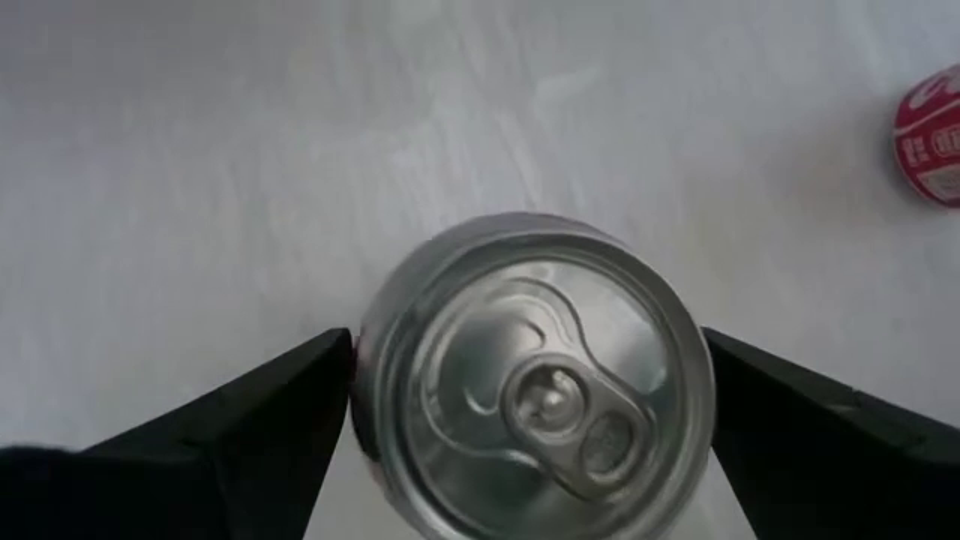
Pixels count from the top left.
**Report fingertip-to-silver canned beverage at (534, 374) range. [centimeters]**
2.9 cm

